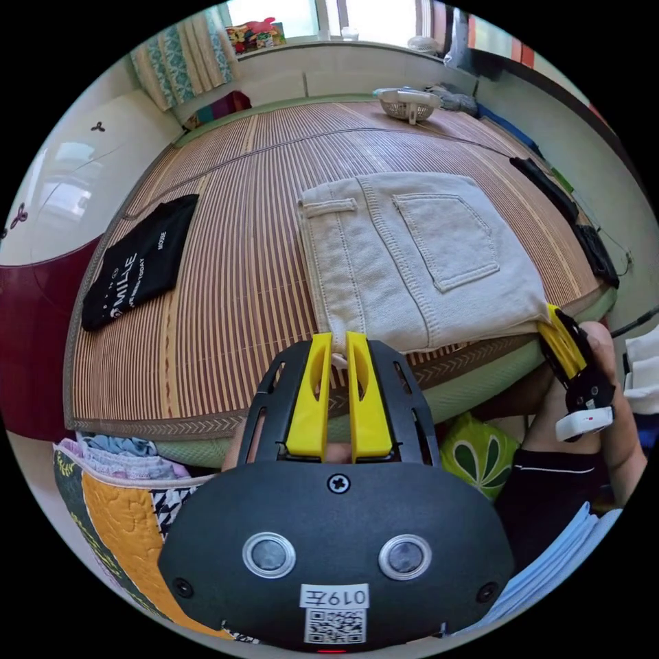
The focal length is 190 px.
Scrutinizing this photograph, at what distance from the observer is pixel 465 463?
14.71 inches

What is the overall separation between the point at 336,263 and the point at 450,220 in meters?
0.243

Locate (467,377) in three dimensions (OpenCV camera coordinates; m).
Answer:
(0.246, 0.080, 0.299)

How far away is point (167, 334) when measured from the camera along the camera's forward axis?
0.323 metres

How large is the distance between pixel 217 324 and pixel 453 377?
1.434ft

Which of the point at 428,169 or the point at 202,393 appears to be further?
the point at 428,169

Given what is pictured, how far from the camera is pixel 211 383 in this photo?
29.4cm

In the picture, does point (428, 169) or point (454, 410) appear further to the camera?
point (428, 169)

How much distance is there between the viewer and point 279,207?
1.280 ft

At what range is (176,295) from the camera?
348mm

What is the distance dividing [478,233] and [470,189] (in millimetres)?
139

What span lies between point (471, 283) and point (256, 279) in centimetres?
38.0

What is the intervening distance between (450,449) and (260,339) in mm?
526

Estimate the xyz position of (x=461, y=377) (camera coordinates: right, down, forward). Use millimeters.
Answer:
(230, 78, 298)

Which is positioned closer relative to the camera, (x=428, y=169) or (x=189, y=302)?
(x=189, y=302)

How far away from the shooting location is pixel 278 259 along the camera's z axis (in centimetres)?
35.1

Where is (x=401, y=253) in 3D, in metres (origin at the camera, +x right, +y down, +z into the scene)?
(0.104, -0.123, 0.272)

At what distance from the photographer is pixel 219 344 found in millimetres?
313

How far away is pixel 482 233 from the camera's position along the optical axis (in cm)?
27.8

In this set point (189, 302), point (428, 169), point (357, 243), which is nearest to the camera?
point (357, 243)

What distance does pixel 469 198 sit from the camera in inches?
11.44

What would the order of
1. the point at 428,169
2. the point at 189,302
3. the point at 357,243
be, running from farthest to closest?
the point at 428,169 → the point at 189,302 → the point at 357,243

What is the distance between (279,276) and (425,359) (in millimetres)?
299
